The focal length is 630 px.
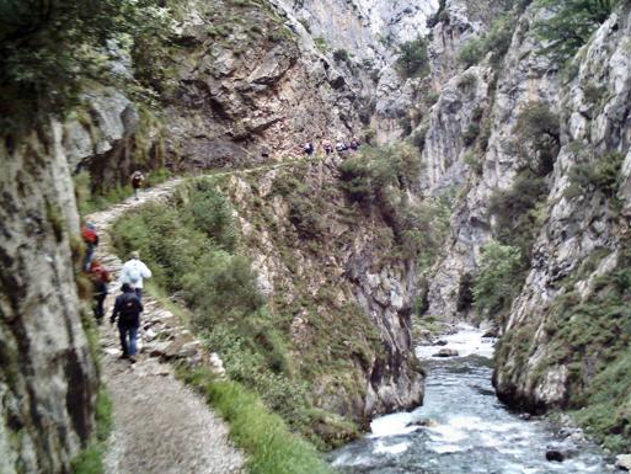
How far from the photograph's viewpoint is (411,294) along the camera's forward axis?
40.4 m

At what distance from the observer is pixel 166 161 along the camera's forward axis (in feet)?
97.7

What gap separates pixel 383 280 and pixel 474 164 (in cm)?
4227

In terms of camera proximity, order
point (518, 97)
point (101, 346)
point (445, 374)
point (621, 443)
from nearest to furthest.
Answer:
point (101, 346)
point (621, 443)
point (445, 374)
point (518, 97)

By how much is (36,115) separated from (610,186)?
104 ft

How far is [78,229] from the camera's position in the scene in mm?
10537

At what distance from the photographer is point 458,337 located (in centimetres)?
6095

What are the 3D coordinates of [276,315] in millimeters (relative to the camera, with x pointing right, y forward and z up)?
(-1640, 26481, -3297)

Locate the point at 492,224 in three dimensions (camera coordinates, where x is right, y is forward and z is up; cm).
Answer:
(1918, 6752, 133)

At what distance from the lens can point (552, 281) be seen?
35.3 meters

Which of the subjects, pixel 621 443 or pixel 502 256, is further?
pixel 502 256

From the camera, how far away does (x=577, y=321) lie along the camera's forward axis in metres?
29.4

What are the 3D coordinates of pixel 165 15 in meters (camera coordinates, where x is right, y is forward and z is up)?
(-2.10, 8.92, 3.10)

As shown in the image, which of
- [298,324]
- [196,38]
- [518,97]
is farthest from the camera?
[518,97]

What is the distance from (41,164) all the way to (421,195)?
36.4 metres

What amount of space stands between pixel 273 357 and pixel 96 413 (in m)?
12.5

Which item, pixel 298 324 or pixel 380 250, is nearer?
pixel 298 324

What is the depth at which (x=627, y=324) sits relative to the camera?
26655 millimetres

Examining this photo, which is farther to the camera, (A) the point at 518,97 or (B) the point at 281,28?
(A) the point at 518,97

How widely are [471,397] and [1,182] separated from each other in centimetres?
3037

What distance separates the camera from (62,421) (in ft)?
25.3

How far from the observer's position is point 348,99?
47062 mm

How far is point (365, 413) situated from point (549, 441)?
7949 mm
